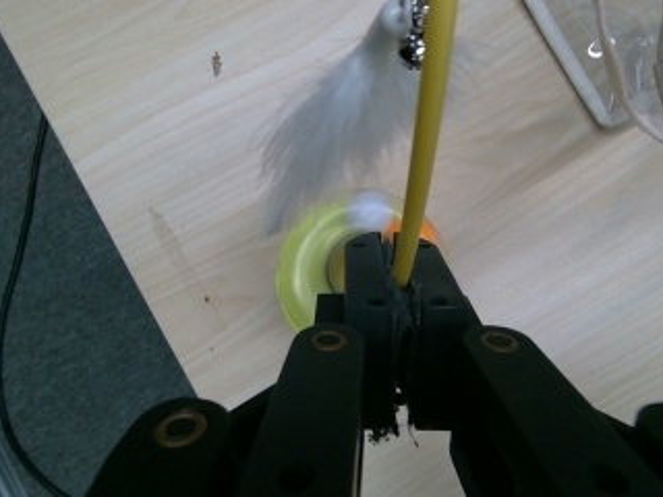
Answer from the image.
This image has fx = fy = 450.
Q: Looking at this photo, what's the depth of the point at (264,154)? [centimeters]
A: 29.1 cm.
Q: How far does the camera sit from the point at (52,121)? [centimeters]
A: 29.0 cm.
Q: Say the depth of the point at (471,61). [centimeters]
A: 29.4 cm.
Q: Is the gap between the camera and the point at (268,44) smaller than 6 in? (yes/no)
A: No.
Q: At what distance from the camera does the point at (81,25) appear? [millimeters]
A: 291 mm.
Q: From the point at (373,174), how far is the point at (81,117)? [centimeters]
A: 19.1 cm.
